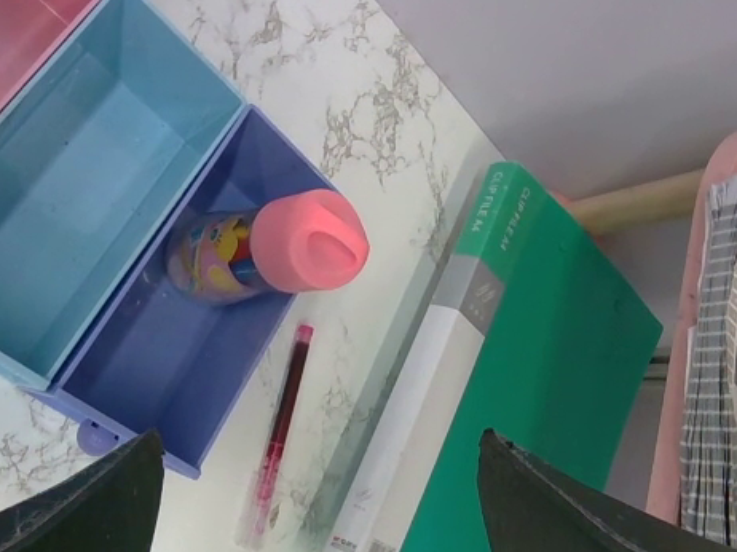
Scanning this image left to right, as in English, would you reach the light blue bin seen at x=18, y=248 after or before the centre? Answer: before
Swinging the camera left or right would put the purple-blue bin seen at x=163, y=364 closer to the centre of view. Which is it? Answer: left
